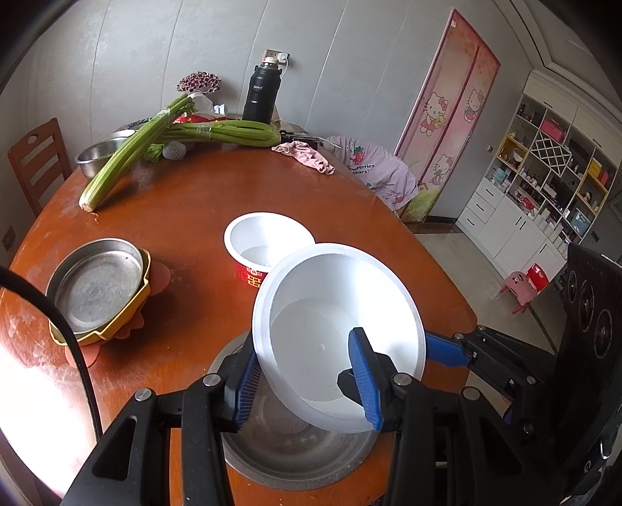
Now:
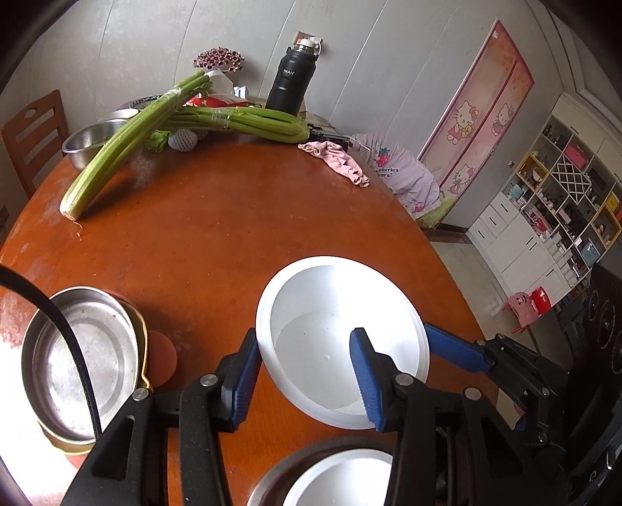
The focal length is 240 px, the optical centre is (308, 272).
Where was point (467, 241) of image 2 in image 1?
[457, 231]
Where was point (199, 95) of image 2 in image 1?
[185, 114]
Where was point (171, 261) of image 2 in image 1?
[169, 229]
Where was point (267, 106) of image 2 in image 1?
[243, 118]
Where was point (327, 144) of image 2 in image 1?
[295, 143]
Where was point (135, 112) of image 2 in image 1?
[132, 131]
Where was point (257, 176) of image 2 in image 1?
[236, 172]
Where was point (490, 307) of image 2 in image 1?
[488, 291]
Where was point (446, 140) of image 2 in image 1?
[420, 133]
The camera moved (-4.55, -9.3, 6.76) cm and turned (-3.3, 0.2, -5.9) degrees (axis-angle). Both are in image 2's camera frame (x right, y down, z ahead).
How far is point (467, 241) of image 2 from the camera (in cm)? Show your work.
Match in image 1: (457, 231)
Lens distortion: too large to triangulate
Depth by eye: about 256.4 cm
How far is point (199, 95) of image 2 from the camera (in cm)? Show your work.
Match in image 1: (185, 114)
Lens distortion: too large to triangulate
Depth by eye: about 38.9 cm
